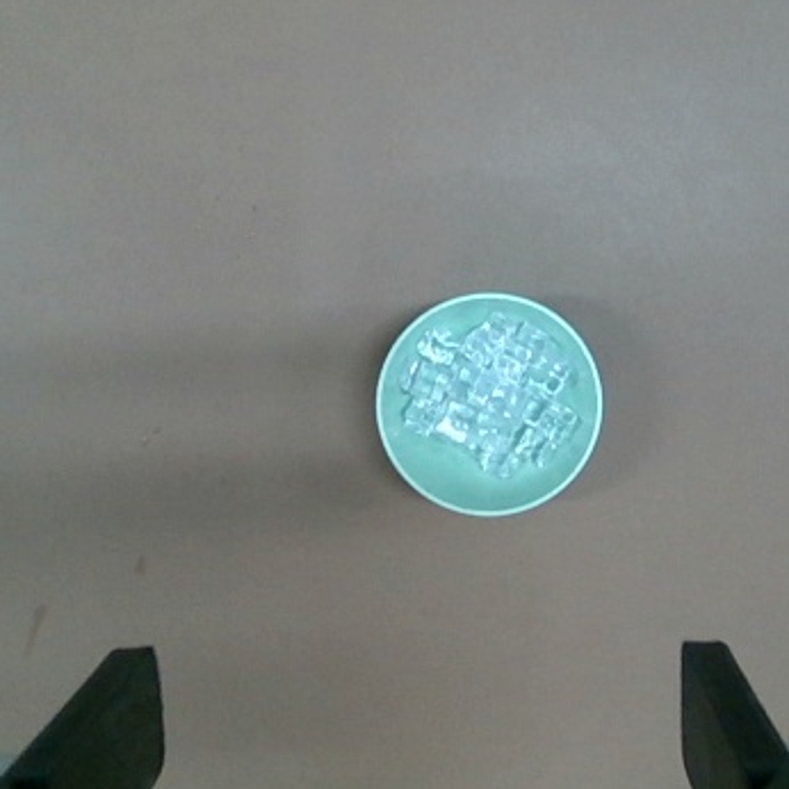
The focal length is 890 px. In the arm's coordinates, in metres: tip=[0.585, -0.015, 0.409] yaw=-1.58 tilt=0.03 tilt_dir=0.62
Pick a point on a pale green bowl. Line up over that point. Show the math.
Pale green bowl: at (491, 407)
Spot straight below the gripper: (468, 379)
Gap right in the picture ≈ 0.013 m
Gap up in the picture ≈ -0.018 m
Picture right, in the arm's axes = (cos(yaw), sin(yaw)) = (cos(-1.58), sin(-1.58)) = (-0.009, -1.000)
Picture up, in the arm's axes = (-sin(yaw), cos(yaw)) = (1.000, -0.009)
Move = gap right × picture right + gap up × picture up = 0.013 × (-0.009, -1.000) + (-0.018) × (1.000, -0.009) = (-0.018, -0.013) m
New position = tip + move = (0.585, -0.015) + (-0.018, -0.013) = (0.567, -0.028) m
Length of the move = √((-0.018)² + (-0.013)²) = 0.022 m
Lined up to begin with (within 0.02 m)? 0.022 ≥ 0.02, so no
